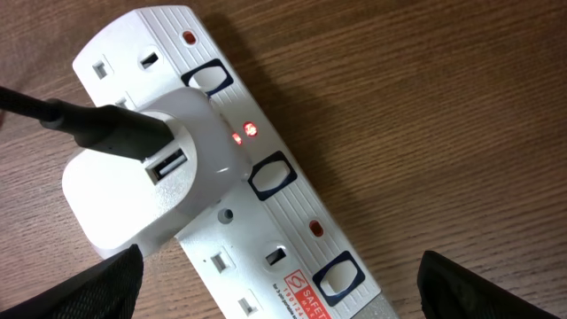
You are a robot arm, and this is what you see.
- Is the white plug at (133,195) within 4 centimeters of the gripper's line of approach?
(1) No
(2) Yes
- (1) No
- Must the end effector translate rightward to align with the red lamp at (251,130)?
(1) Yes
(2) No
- (2) No
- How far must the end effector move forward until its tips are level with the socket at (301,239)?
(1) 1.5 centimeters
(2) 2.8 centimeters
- (2) 2.8 centimeters
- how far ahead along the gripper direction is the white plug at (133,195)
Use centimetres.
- 1.4 centimeters
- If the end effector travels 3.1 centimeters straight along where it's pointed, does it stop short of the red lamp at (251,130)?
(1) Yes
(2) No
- (1) Yes
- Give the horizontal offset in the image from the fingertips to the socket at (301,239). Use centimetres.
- Right by 0.9 centimeters
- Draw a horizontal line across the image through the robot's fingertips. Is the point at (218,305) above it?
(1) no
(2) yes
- (1) no
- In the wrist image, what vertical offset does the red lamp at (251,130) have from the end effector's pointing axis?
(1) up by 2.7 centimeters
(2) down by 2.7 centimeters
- (1) up by 2.7 centimeters
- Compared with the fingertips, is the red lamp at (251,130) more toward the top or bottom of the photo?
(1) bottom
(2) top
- (2) top
